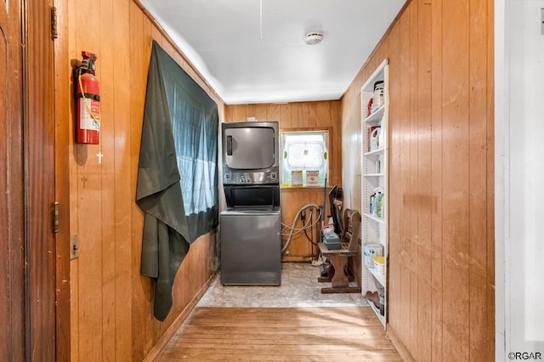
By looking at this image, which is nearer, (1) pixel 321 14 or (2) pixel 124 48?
(2) pixel 124 48

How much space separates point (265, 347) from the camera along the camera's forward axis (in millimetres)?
1842

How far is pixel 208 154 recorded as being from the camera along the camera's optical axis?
9.07 ft

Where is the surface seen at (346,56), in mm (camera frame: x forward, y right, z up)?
(2336, 709, 1188)

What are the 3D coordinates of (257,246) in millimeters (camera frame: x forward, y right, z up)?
(2869, -164, -762)

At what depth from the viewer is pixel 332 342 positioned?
1.90 m

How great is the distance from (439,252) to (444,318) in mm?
318

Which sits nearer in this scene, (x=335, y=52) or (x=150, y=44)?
(x=150, y=44)

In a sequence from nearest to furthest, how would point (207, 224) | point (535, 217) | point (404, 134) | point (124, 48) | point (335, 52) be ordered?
point (535, 217)
point (124, 48)
point (404, 134)
point (335, 52)
point (207, 224)

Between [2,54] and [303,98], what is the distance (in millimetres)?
3205

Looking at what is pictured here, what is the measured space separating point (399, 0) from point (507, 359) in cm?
190

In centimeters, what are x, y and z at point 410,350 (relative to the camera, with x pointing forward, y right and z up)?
(160, 90, -111)

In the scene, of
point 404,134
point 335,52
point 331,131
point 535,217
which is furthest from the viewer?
point 331,131

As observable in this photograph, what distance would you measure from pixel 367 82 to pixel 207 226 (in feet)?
7.25

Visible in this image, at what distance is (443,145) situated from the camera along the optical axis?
1.22 m

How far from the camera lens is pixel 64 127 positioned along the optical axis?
993mm

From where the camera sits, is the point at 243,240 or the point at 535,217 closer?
the point at 535,217

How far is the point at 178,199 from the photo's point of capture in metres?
1.71

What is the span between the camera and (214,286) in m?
2.88

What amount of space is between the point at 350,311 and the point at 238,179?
1860 mm

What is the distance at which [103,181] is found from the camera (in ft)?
4.06

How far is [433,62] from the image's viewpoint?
51.6 inches

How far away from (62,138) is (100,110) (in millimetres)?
300
